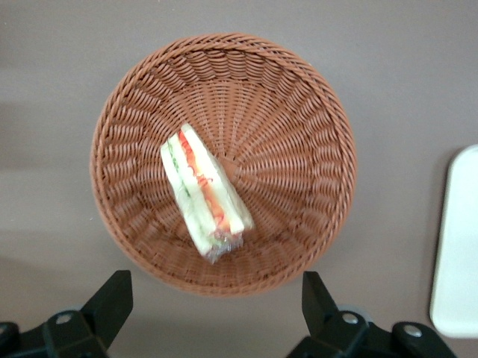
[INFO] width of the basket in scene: 29 cm.
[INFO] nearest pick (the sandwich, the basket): The sandwich.
